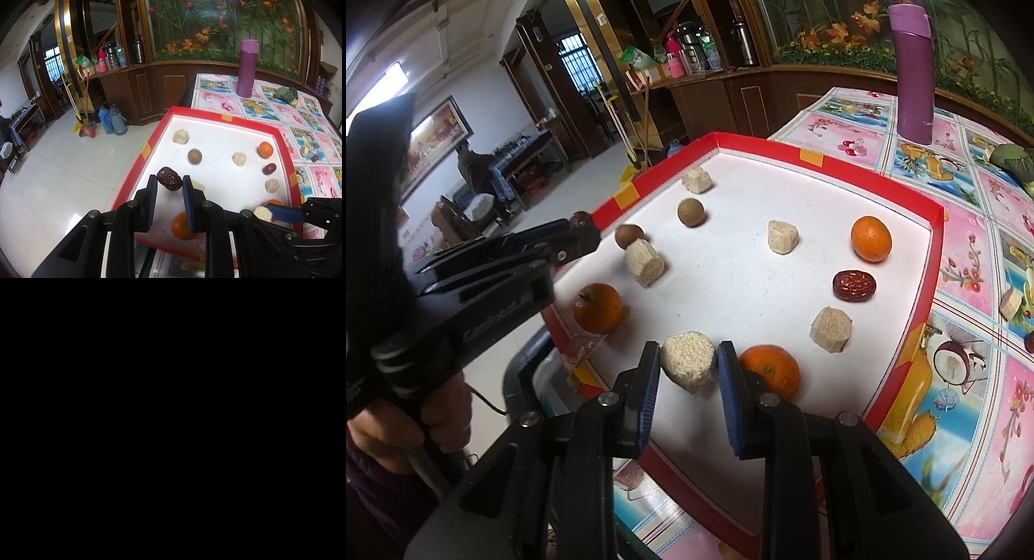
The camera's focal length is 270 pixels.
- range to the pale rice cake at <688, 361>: 115 millimetres
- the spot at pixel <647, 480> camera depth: 115 millimetres
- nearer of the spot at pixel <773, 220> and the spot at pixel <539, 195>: the spot at pixel <773, 220>
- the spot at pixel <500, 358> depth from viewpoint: 1360 millimetres
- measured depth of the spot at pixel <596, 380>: 144 millimetres
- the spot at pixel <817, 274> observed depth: 160 millimetres
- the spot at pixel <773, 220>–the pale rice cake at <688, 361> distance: 118 millimetres
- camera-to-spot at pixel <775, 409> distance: 70 millimetres
